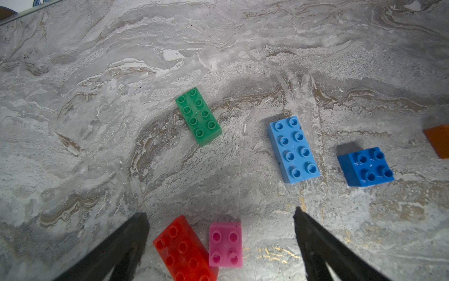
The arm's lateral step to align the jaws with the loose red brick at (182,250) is 37 mm left.
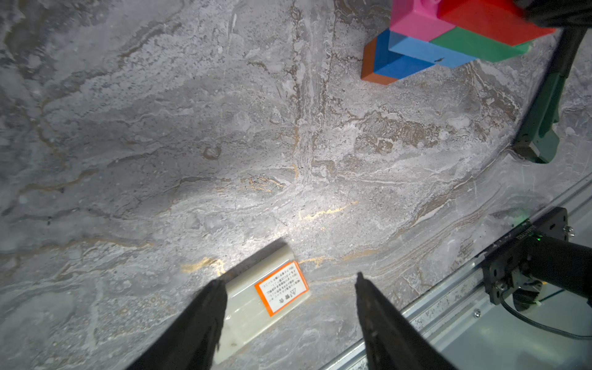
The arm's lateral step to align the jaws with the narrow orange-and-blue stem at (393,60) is 83 mm right.
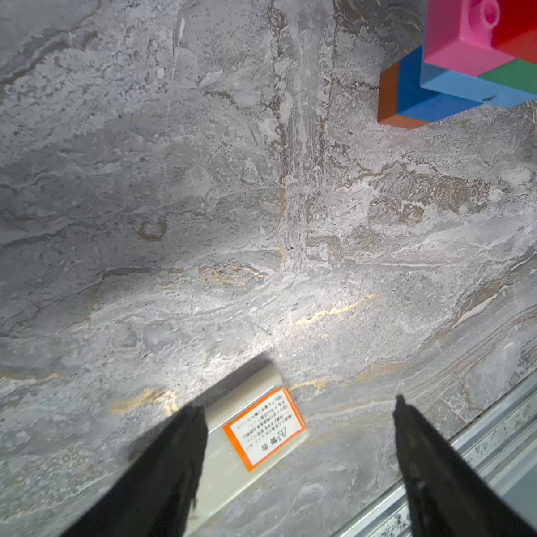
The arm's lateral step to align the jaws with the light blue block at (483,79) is 83 mm right.
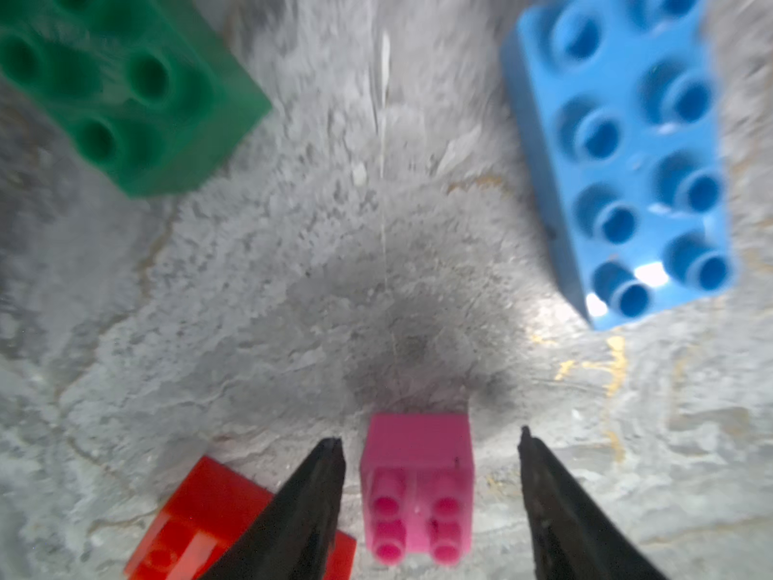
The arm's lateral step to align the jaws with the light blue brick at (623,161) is 38 mm right.
